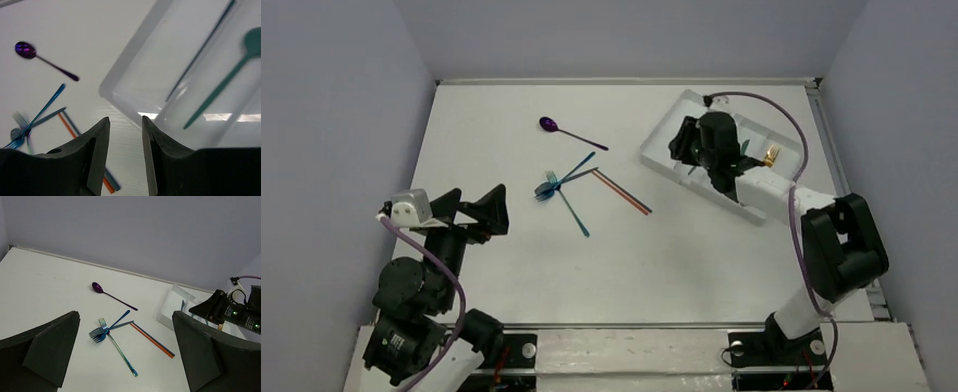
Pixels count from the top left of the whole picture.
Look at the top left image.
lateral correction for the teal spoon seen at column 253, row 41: 6.7 in to the right.
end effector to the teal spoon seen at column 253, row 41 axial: 4.5 in.
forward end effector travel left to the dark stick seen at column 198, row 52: 5.2 in.
